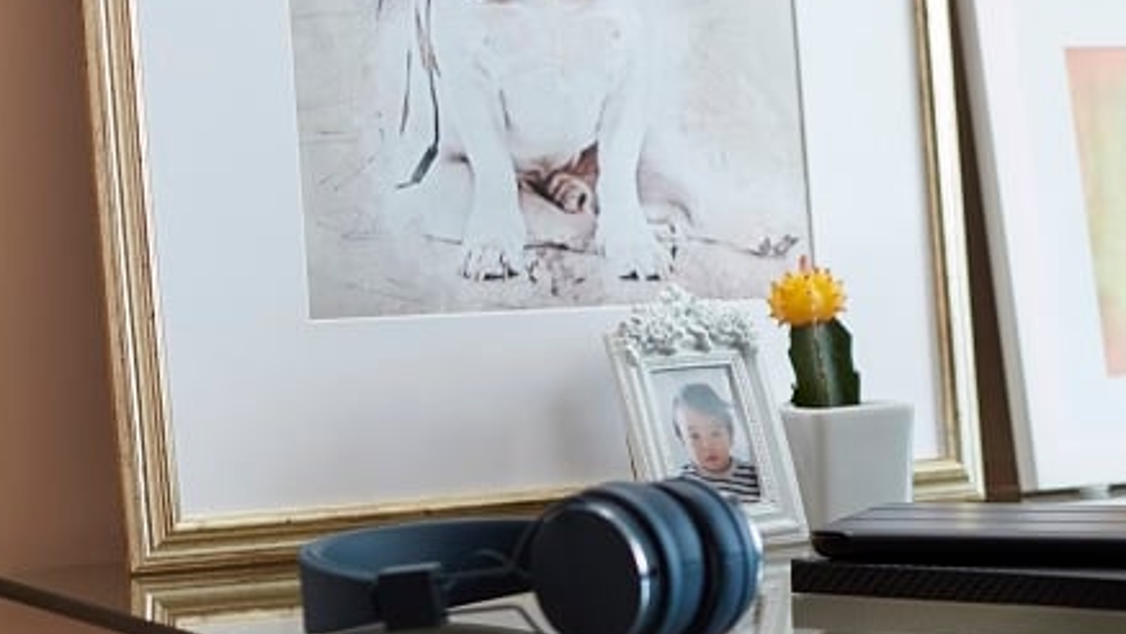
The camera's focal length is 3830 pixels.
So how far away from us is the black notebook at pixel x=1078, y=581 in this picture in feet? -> 5.4 feet
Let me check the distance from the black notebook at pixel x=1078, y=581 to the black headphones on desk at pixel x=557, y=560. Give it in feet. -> 0.8 feet
